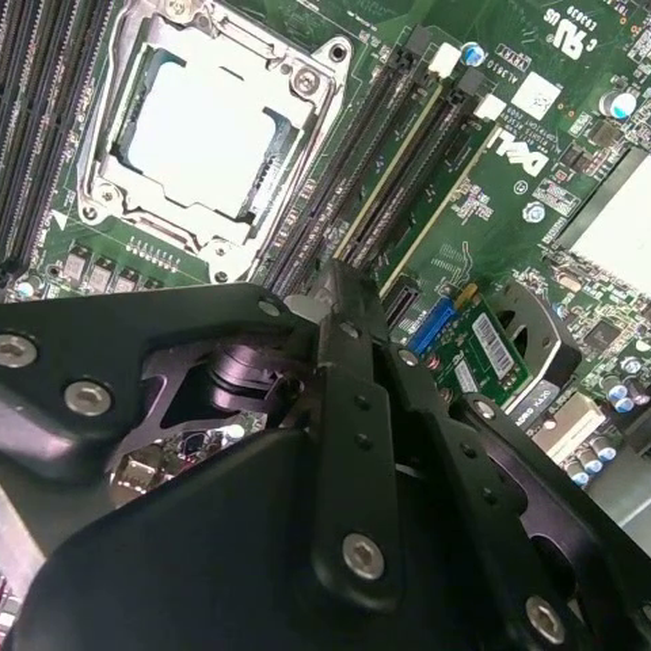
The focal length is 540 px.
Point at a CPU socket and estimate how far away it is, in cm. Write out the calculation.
Position in the image: (216, 114)
Endpoints: (94, 109), (308, 167)
Span in pixels = √((308 − 94)² + (167 − 109)²) = 222 px
Real span ≈ 7.7 cm
Depth = focal length × real span ÷ span in pixels = 540 × 7.7 ÷ 222 = 18.7 cm
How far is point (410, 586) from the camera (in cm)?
7.1
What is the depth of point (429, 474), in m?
0.096
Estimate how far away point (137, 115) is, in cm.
18.5
